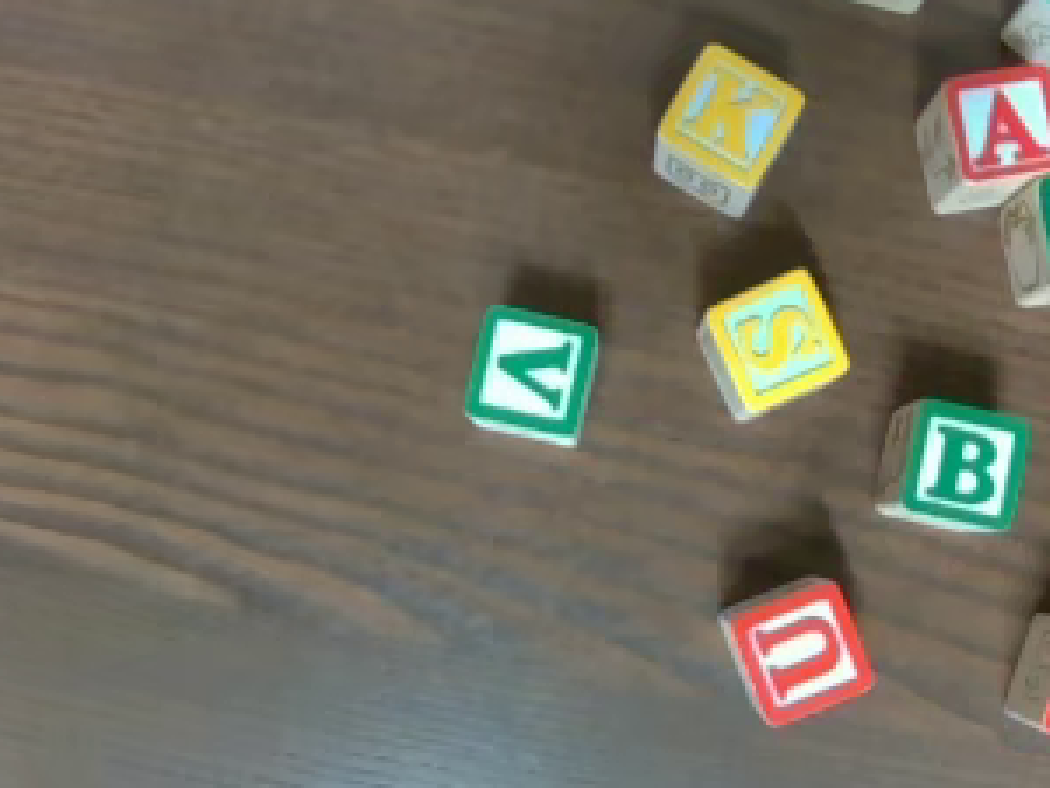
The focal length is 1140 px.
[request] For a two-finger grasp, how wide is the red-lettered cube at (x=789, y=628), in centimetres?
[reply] Roughly 3.3 centimetres.
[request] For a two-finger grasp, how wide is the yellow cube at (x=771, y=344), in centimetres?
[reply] Roughly 3.3 centimetres.
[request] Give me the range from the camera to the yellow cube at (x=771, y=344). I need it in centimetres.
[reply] It's 29.8 centimetres away.
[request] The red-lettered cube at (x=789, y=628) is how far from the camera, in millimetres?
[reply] 295 millimetres, roughly.
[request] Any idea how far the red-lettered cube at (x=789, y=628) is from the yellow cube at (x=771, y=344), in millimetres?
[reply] About 74 millimetres, straight-line.
